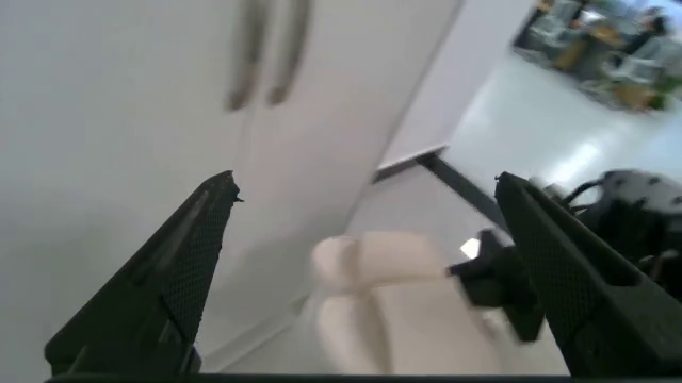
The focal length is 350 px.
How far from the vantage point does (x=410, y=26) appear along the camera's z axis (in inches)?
15.27

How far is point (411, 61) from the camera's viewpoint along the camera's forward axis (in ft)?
1.421

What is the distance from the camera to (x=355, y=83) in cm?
40.1

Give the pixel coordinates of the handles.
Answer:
[254,48]

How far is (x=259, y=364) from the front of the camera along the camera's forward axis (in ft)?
2.081

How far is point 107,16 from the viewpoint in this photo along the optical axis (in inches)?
8.43

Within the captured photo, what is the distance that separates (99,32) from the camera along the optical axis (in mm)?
217

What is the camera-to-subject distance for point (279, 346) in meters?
0.668
